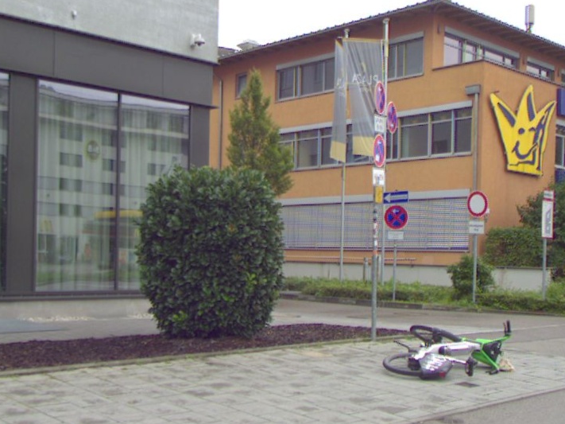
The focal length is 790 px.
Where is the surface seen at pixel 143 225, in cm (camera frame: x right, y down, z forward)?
(-185, 17, 1032)

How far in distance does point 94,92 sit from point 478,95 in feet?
58.7

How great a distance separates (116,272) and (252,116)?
11.0 metres

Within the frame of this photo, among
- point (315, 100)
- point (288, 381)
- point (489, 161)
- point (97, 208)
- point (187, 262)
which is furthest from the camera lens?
point (315, 100)

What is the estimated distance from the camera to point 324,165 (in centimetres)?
3390

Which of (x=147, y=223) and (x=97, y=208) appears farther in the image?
(x=97, y=208)

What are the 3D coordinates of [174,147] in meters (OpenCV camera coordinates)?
(-2.19, -1.23, 15.78)

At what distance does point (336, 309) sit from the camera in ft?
57.0

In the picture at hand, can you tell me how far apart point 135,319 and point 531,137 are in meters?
21.7

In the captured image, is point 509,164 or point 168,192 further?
point 509,164

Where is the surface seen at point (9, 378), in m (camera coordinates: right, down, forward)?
(-2.44, 1.42, 6.77)

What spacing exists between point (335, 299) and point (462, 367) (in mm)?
11786

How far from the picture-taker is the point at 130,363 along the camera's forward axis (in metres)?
7.72

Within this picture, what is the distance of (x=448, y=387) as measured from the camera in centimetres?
766

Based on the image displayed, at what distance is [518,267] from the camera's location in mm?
23992

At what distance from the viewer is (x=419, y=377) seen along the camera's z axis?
320 inches

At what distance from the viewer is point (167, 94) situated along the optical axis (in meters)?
15.3

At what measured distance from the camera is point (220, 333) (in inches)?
406

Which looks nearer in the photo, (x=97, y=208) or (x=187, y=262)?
(x=187, y=262)

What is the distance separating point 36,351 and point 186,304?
6.89 feet

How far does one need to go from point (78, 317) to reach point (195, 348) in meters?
4.84

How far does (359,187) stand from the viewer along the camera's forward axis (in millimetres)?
32554

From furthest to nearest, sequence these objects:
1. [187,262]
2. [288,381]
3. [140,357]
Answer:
[187,262], [140,357], [288,381]
